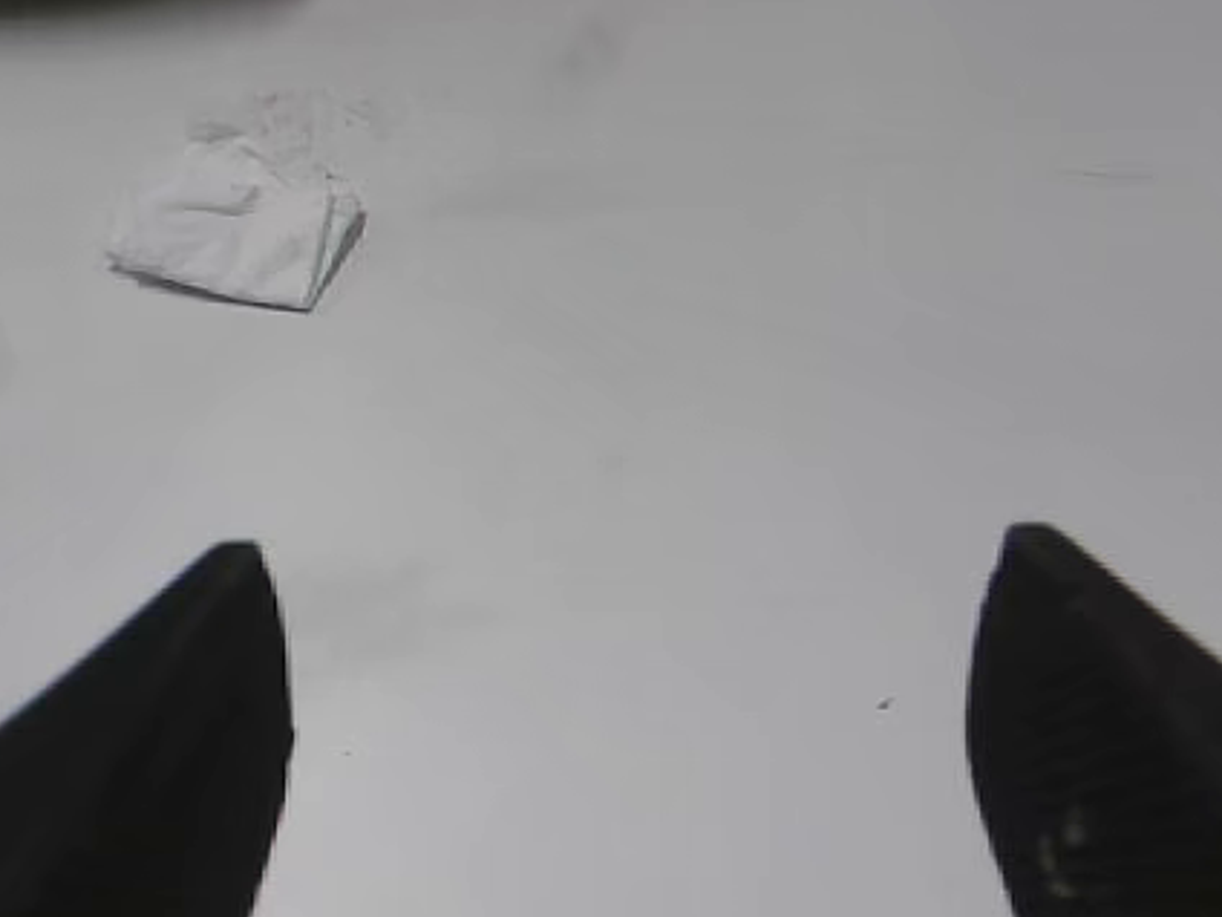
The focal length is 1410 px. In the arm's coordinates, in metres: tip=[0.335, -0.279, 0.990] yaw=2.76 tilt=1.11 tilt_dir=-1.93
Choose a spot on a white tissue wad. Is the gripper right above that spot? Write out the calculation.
White tissue wad: pixel (232, 229)
Spot straight below the gripper: below the picture
Gap right in the picture ≈ -0.124 m
Gap up in the picture ≈ 0.243 m
Picture right, in the arm's axes = (cos(yaw), sin(yaw)) = (cos(2.76), sin(2.76)) = (-0.928, 0.372)
Picture up, in the arm's axes = (-sin(yaw), cos(yaw)) = (-0.372, -0.928)
Move = gap right * picture right + gap up * picture up = -0.124 * (-0.928, 0.372) + 0.243 * (-0.372, -0.928) = (0.025, -0.272) m
Target = tip + move = (0.335, -0.279) + (0.025, -0.272) = (0.360, -0.551) m
Length of the move = sqrt(0.025^2 + (-0.272)^2) = 0.273 m
Lined up (within 0.02 m)? 0.273 >= 0.02, so no
